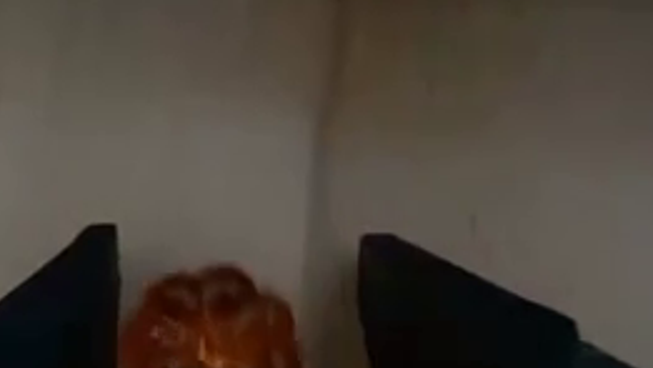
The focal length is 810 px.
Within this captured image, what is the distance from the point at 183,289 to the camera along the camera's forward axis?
11.0 cm

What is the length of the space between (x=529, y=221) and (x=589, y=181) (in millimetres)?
13

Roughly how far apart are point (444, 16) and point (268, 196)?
0.046 m

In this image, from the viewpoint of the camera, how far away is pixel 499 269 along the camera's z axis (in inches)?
5.12

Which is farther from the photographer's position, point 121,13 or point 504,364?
point 121,13

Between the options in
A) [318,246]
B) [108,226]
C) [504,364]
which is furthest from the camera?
[318,246]

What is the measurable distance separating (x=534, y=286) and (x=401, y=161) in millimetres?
27

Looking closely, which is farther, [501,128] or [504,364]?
[501,128]

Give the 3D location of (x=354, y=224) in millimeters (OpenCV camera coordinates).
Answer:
(4, 6, 127)

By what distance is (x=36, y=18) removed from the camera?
0.125 meters

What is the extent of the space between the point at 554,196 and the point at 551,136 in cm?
1.0

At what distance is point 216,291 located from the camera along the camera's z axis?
0.110 metres

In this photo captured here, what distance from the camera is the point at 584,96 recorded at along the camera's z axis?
0.473ft

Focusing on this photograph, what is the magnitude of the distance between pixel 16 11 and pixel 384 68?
0.061 metres

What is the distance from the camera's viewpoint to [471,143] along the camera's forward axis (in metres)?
0.136

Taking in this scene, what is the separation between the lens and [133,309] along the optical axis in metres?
0.113

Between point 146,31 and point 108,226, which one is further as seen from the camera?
point 146,31

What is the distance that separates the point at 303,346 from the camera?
11.8 centimetres

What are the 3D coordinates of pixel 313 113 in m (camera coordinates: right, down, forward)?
(-0.002, -0.011, 0.131)

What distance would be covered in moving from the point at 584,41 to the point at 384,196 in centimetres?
4.8

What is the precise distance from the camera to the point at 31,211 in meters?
0.115

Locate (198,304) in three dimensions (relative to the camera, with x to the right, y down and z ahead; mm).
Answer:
(-17, 16, 108)

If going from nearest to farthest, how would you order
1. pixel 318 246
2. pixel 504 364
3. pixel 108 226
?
pixel 504 364
pixel 108 226
pixel 318 246
